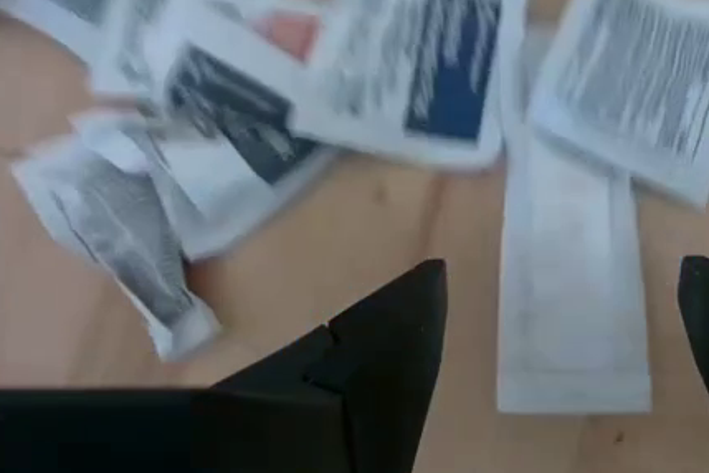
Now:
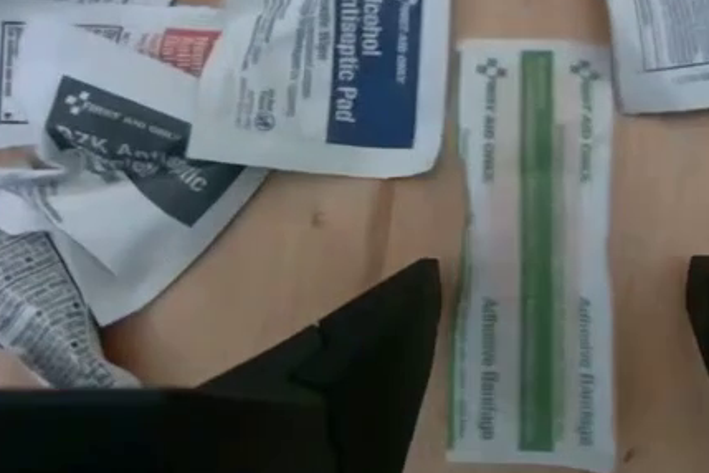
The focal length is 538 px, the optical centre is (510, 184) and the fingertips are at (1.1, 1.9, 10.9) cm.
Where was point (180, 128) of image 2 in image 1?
[279, 102]
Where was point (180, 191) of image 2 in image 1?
[268, 154]
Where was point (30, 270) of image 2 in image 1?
[134, 205]
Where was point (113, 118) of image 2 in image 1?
[222, 85]
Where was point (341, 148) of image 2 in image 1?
[413, 137]
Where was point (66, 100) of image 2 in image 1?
[187, 64]
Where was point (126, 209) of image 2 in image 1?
[221, 163]
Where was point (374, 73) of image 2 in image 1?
[449, 75]
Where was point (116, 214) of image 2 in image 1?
[213, 167]
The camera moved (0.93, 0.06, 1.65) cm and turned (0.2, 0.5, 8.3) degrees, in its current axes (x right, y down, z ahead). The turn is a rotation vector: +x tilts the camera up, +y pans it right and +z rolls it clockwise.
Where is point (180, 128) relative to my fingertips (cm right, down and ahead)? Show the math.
In image 1: (279, 102)
Lens distortion: small
With the camera's turn undone = (279, 102) rotated by (-0.2, -0.5, -8.3) degrees = (264, 138)
Parallax in x = 264 - 180 = 84 px
Pixels from centre = 264 - 510 = -246 px
Depth = (focal length × move right - pixels from centre × move ahead) / parallax = (538 × 0.93 - (-246) × 1.65) / 84 = (500.34 - (-405.9)) / 84 = 906.24 / 84 = 10.8 cm
Right of the camera = (x - centre x) × depth / focal length = (180 - 510) × 10.8 / 538 = -6.6 cm
Down from the camera = (y - centre y) × depth / focal length = (128 - 184) × 10.8 / 538 = -1.1 cm
From the fingertips = (right, down, depth) - fingertips = (-6.6, -1.1, 10.8) - (1.1, 1.9, 10.9) = (-7.7, -3.0, -0.1) cm
If I closed now, would that point be between the fingertips? no
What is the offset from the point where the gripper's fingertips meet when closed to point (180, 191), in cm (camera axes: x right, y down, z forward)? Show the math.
In image 1: (268, 154)
Lens distortion: small
With the camera's turn undone = (268, 154) rotated by (-0.2, -0.5, -8.3) degrees = (261, 191)
Parallax in x = 261 - 180 = 81 px
Pixels from centre = 261 - 510 = -249 px
Depth = (focal length × move right - pixels from centre × move ahead) / parallax = (538 × 0.93 - (-249) × 1.65) / 81 = (500.34 - (-410.85)) / 81 = 911.19 / 81 = 11.2 cm
Right of the camera = (x - centre x) × depth / focal length = (180 - 510) × 11.2 / 538 = -6.9 cm
Down from the camera = (y - centre y) × depth / focal length = (191 - 184) × 11.2 / 538 = 0.1 cm
From the fingertips = (right, down, depth) - fingertips = (-6.9, 0.1, 11.2) - (1.1, 1.9, 10.9) = (-8.0, -1.8, 0.3) cm
If I closed now, would that point be between the fingertips? no
